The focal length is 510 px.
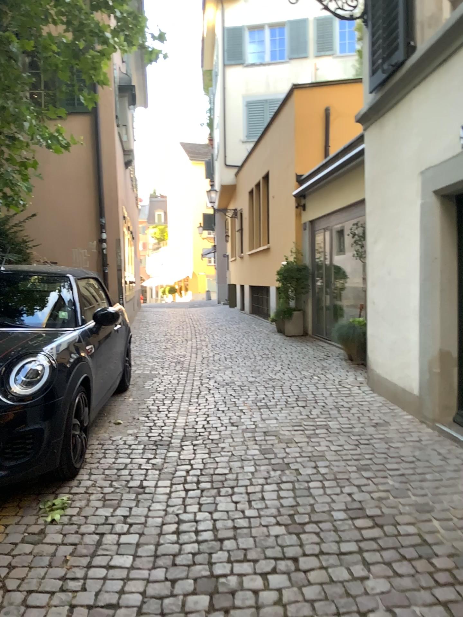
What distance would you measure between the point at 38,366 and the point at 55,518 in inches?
33.7

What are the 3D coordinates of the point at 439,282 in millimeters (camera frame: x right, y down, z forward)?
(1640, -155, 4023)

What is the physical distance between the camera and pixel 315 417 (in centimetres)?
460

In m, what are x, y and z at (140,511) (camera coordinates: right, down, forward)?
(-0.52, 1.19, 2.91)

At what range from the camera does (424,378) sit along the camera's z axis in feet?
13.6

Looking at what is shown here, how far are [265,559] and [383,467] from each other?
4.37ft

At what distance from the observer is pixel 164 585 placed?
2.21m

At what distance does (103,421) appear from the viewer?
4.55m

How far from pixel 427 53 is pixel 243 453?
329cm

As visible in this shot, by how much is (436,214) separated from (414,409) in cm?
166

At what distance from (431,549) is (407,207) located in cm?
292

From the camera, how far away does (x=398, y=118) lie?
4629mm

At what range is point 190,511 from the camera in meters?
2.90

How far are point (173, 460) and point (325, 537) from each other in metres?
1.45

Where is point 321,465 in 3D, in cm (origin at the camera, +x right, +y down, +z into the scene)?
(61, 111, 348)

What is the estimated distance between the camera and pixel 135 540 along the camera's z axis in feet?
8.49

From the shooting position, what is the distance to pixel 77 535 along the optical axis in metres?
2.63

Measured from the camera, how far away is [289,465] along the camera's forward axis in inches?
138
